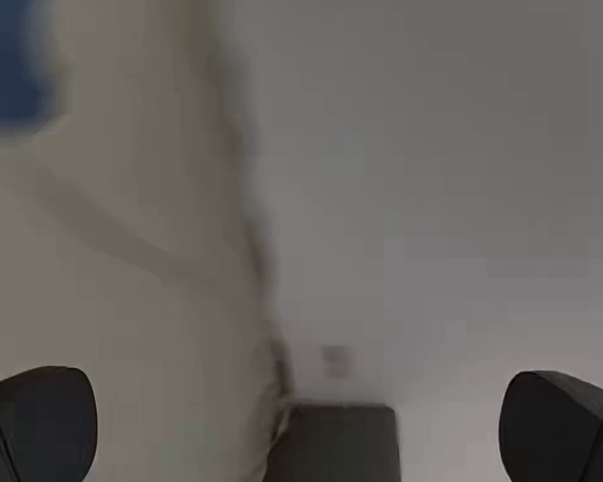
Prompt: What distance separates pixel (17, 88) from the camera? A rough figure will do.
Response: 31 cm

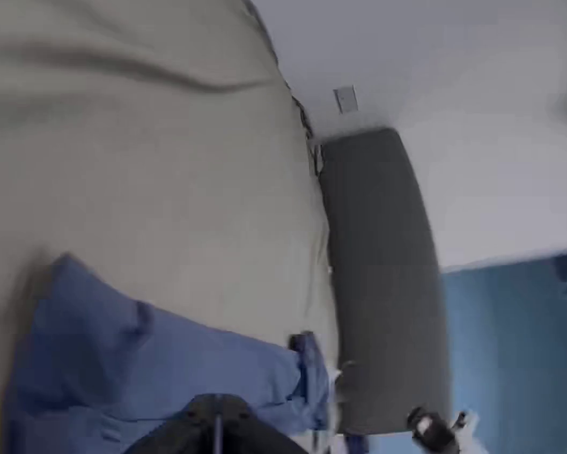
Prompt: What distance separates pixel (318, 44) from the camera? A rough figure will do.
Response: 120 cm

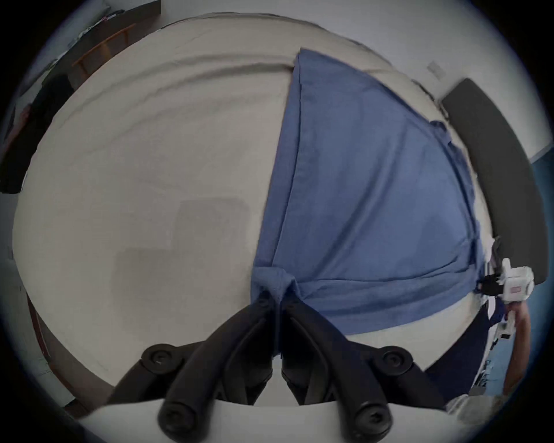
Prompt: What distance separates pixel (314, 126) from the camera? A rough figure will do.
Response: 14 cm

